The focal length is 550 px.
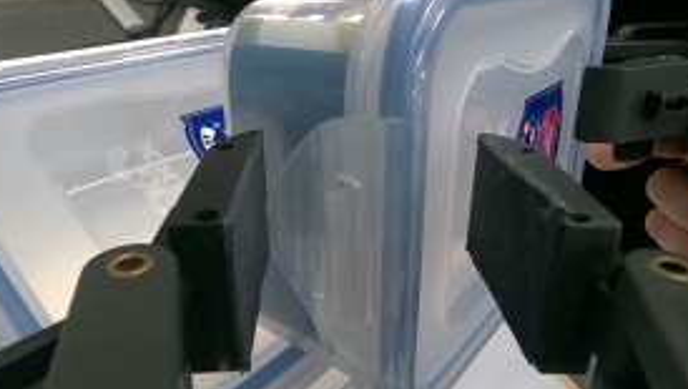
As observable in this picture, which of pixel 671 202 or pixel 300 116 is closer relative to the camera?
pixel 300 116

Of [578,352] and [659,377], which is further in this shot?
[578,352]

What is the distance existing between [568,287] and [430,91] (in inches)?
1.71

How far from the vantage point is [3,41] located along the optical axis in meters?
1.38

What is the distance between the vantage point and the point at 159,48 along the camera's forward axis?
7.90 inches

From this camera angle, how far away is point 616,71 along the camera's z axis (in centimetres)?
15.8

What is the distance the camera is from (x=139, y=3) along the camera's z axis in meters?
1.73

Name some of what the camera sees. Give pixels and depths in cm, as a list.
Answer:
- box (430, 141): 10.7 cm

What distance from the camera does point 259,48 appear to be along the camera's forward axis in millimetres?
120

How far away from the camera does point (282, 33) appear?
11.6 centimetres

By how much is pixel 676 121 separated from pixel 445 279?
0.325 ft

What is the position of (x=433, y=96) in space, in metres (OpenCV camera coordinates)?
(0.017, -0.019, 0.105)

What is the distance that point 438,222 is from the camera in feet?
0.39

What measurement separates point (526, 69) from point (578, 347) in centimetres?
9.1

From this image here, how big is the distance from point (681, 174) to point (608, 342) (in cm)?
19.1

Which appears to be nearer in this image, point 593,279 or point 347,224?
point 593,279

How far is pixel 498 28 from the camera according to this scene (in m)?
0.13

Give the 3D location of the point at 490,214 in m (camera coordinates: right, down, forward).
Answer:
(0.028, 0.004, 0.103)
